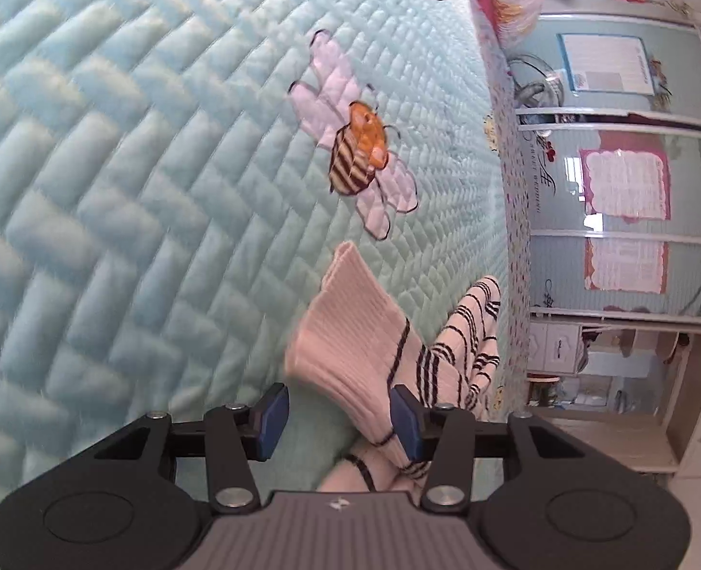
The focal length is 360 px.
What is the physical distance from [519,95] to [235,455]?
2.539 meters

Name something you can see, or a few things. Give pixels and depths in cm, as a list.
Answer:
- mirrored wardrobe (633,195): 170.3 cm

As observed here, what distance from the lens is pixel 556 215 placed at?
2046 millimetres

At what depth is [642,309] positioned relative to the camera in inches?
72.96

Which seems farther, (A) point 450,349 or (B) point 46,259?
(A) point 450,349

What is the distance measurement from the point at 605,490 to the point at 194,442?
0.106 meters

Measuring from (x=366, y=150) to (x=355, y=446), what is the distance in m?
0.208

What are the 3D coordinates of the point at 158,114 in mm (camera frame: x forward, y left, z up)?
(113, 73, 67)

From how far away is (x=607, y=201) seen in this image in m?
1.820

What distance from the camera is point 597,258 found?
77.37 inches

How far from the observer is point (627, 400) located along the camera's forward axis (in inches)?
122.10

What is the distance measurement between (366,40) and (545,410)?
367.8cm

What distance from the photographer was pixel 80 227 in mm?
92

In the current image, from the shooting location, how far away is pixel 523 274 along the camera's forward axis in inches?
48.50

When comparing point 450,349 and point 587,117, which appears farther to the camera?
point 587,117

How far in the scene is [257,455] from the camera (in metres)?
0.099

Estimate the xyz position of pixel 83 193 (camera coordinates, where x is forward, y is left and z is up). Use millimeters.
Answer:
(91, 87, 32)

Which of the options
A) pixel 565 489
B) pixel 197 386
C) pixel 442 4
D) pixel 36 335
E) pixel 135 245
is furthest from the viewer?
pixel 442 4
